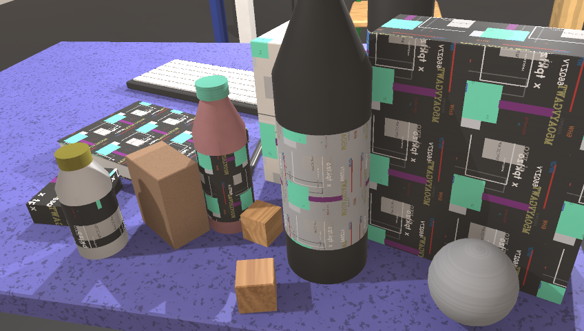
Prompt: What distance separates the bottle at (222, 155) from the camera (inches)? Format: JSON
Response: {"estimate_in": 17.4}

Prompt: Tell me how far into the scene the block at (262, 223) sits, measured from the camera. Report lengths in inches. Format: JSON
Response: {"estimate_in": 18.0}

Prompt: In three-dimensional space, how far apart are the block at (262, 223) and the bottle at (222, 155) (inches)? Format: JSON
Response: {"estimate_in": 3.0}

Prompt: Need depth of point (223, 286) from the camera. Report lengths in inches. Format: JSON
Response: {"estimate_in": 16.9}

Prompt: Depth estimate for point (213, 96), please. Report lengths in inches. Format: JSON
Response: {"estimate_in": 16.7}

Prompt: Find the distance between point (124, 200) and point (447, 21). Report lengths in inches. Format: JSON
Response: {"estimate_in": 15.6}

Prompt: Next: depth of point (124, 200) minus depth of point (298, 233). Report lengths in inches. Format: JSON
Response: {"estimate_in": 5.9}

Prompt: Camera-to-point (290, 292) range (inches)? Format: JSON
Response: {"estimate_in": 16.5}

